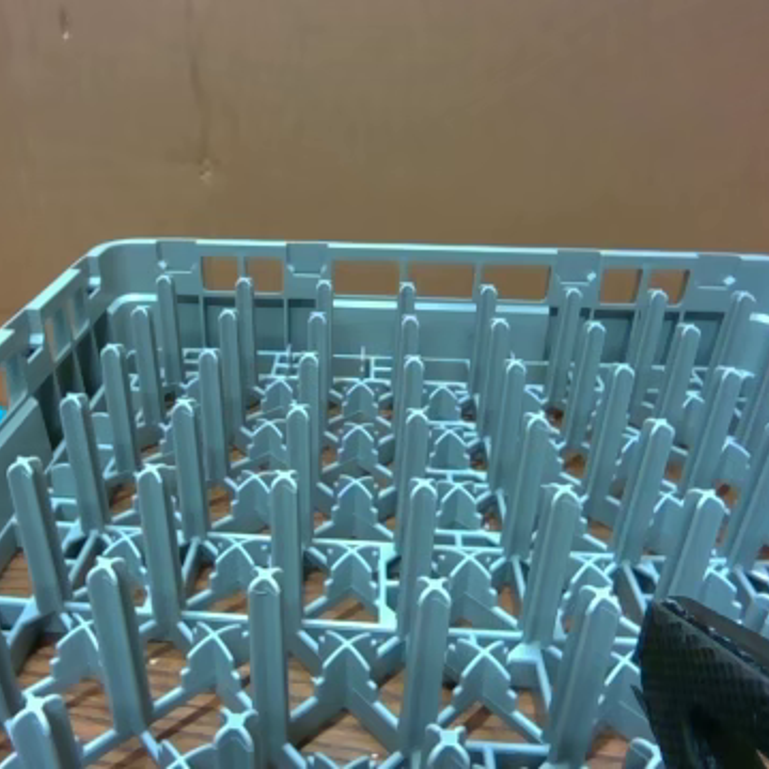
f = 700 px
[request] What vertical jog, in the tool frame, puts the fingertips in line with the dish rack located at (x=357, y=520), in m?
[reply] down 0.142 meters
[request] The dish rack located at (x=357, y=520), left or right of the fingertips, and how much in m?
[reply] right 0.022 meters
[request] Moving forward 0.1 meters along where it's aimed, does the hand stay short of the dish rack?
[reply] yes
